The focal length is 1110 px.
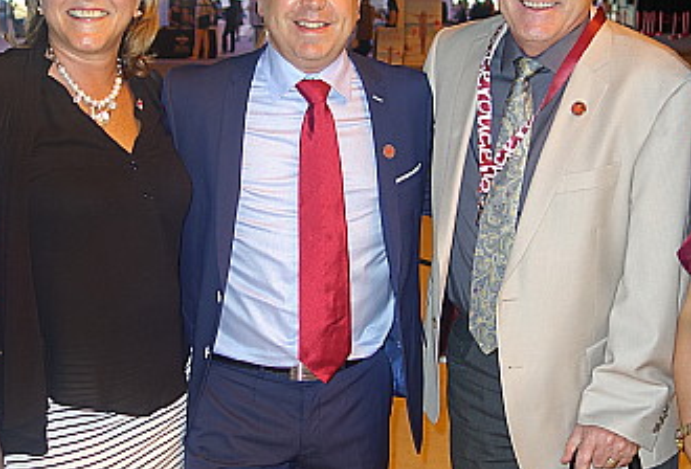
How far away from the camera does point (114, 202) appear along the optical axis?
2155 mm

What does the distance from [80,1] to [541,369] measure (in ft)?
3.92

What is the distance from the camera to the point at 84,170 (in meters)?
2.15

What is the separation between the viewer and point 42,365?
212cm

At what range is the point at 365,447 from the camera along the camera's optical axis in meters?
2.46

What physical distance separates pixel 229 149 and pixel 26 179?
1.41 feet

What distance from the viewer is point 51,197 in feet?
6.91

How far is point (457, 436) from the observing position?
2523 millimetres

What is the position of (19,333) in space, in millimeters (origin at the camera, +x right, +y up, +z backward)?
(-618, -189, -2091)

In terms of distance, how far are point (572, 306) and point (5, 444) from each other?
1.16 m

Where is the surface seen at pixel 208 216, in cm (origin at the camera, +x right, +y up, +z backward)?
(-29, 4, -236)

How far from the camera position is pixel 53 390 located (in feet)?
7.12

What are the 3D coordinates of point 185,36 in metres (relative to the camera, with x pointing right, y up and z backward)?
(-3.21, 3.96, -22.11)

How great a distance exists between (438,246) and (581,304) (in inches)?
13.5

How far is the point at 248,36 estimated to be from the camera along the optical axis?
88.3 ft

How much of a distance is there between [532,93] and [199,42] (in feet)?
67.6

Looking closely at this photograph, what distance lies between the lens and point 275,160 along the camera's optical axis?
7.65ft

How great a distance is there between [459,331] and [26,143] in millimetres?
1010
